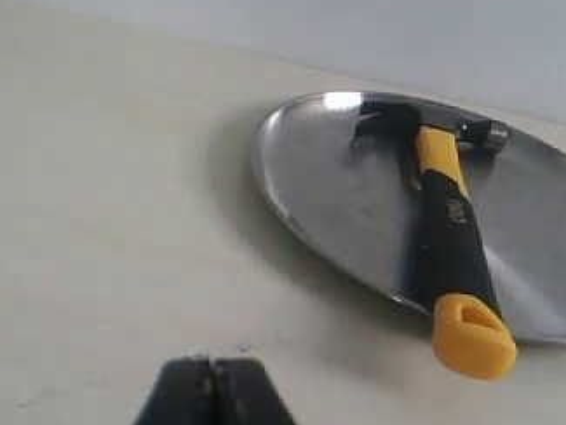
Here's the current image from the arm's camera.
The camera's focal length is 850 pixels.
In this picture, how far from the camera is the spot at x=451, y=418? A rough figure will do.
40 cm

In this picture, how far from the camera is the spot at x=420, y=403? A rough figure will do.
40 cm

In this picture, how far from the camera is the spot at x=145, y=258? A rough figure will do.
44 cm

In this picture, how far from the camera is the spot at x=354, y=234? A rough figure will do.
50 cm

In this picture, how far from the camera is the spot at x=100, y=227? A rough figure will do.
45 cm

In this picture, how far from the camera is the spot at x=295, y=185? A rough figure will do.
53 cm

